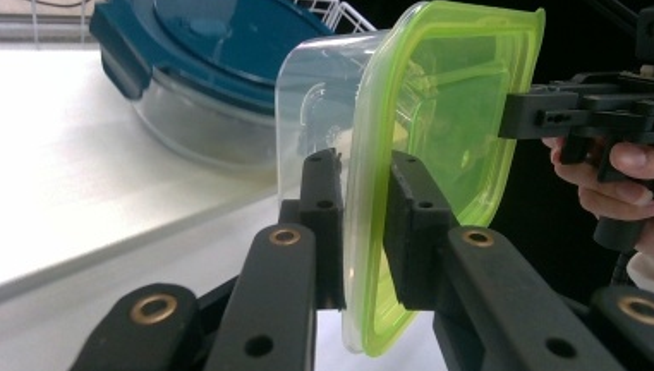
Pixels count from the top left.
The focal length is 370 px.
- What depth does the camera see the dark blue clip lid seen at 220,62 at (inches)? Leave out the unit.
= 7.3
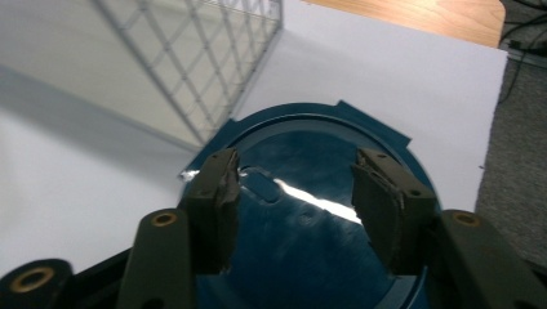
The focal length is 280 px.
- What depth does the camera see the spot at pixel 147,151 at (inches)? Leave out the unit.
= 10.0
